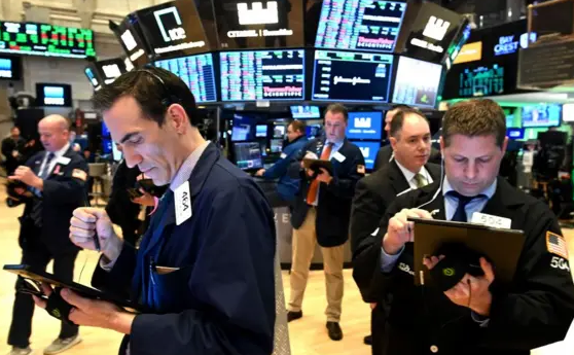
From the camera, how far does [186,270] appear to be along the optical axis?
1098mm

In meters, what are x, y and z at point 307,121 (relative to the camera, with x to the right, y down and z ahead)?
(0.34, -0.95, 8.03)

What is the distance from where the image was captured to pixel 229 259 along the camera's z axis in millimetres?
1028

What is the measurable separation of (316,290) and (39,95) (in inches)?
557

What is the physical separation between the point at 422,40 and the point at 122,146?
18.6 feet

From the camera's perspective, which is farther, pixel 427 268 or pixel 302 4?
pixel 302 4

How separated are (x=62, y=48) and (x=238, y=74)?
13.0m

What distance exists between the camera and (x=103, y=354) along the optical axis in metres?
3.68

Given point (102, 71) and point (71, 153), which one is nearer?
point (71, 153)

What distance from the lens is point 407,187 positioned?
100 inches

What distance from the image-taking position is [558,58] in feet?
28.9

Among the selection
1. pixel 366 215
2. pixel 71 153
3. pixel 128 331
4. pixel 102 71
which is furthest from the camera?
pixel 102 71

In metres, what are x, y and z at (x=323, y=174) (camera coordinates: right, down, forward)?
(0.31, -0.03, 3.97)

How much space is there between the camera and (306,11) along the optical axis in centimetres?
548

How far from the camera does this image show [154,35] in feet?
20.8

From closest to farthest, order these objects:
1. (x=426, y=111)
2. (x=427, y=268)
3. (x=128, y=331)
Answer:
(x=128, y=331) < (x=427, y=268) < (x=426, y=111)

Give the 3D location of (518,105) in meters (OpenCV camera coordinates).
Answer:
(7.23, -2.24, 14.76)

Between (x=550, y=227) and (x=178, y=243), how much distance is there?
3.51 feet

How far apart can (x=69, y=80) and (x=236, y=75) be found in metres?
13.9

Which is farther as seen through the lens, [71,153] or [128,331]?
[71,153]

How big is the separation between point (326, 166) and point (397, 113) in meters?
1.31

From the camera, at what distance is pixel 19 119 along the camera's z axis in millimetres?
13666

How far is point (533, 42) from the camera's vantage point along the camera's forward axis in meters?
9.28
